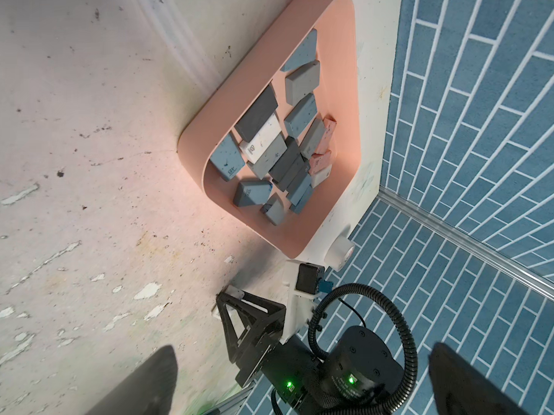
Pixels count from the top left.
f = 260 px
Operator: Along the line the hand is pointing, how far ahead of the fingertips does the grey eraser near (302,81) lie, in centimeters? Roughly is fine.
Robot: About 21 centimeters along the axis.
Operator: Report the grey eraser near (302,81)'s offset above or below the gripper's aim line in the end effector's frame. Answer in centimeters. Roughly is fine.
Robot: It's 7 centimeters up in the gripper's frame.
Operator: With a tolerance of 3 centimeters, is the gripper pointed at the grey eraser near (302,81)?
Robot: No
